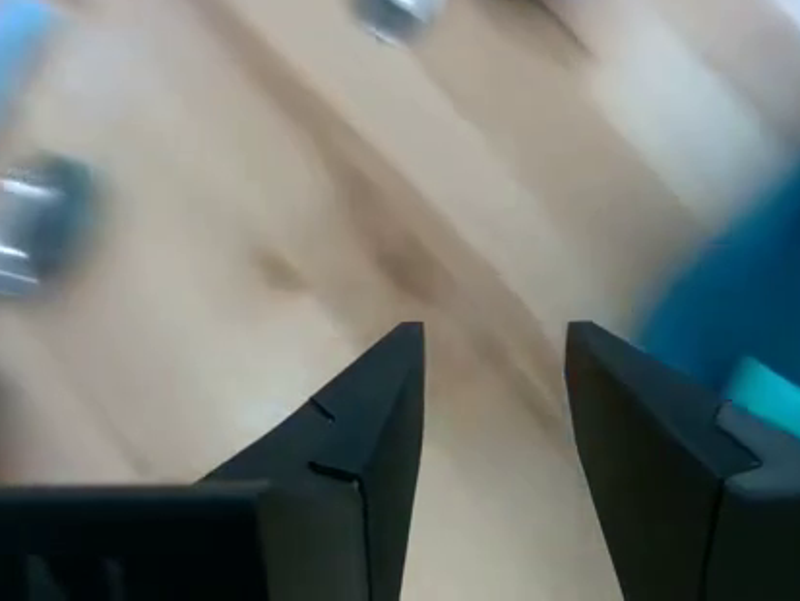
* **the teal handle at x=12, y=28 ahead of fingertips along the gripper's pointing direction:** 7 inches
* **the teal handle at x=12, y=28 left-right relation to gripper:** Left
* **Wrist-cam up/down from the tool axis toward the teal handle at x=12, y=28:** Up
